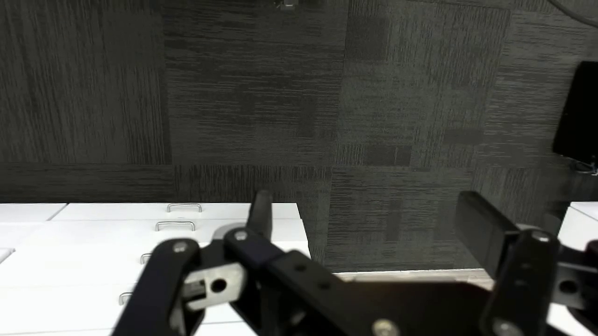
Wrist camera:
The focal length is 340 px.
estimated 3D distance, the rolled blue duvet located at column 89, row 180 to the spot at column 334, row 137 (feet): rolled blue duvet not visible
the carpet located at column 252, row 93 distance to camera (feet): 4.0
